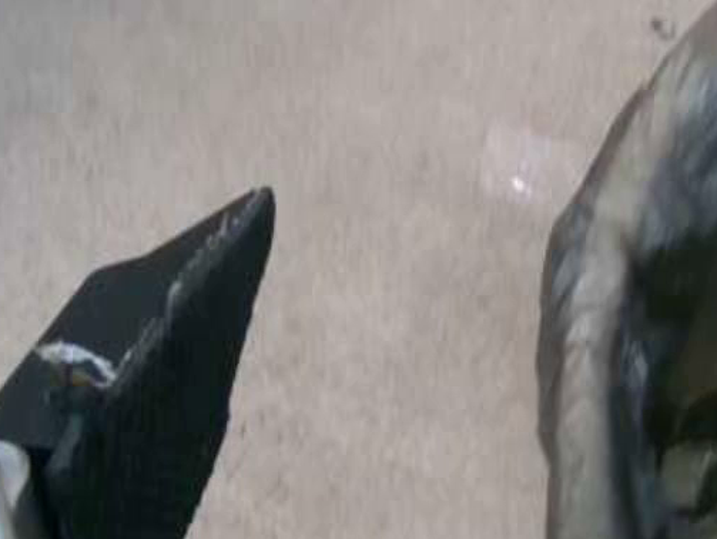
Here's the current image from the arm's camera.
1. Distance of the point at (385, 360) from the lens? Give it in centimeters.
~41.7 centimeters
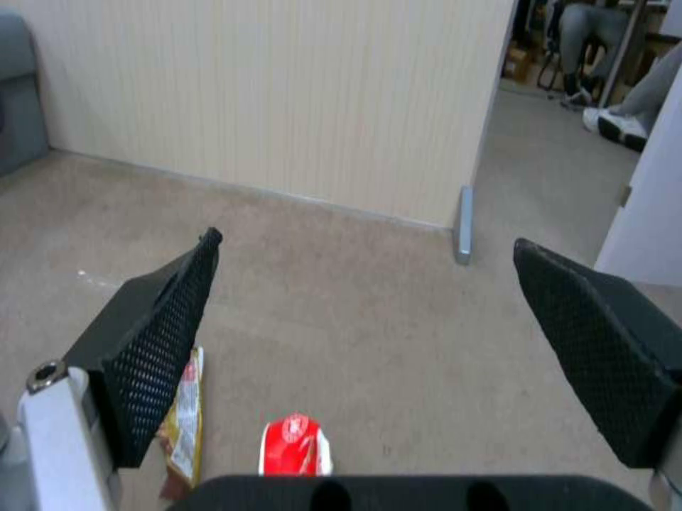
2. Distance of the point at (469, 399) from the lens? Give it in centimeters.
~59.6 centimeters
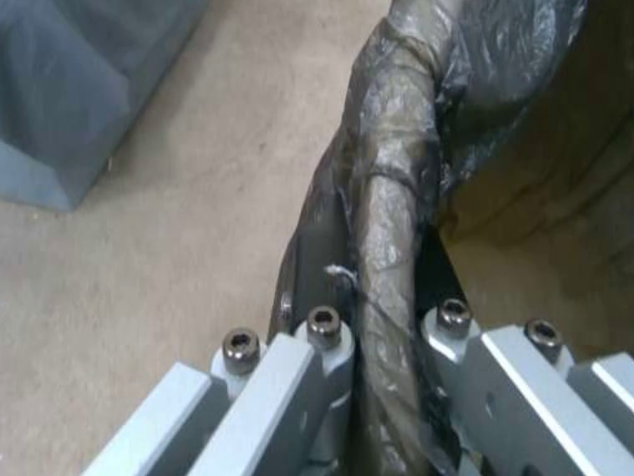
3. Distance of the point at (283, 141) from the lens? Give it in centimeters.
~76.6 centimeters
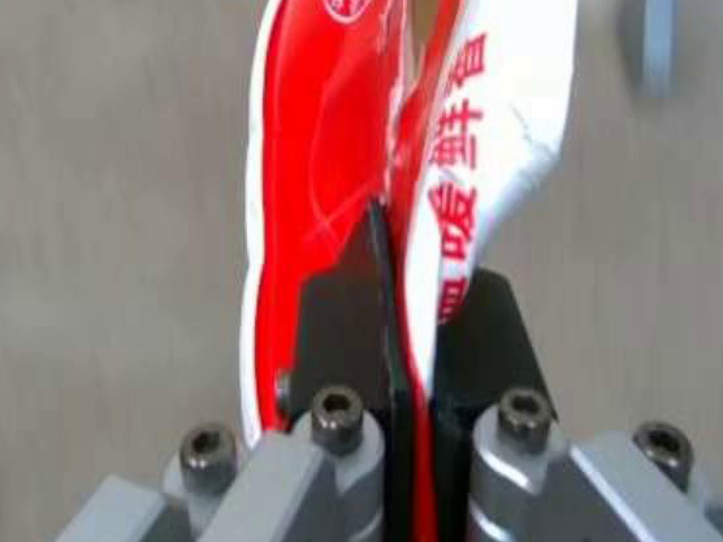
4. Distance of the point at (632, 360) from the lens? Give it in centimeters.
~48.1 centimeters
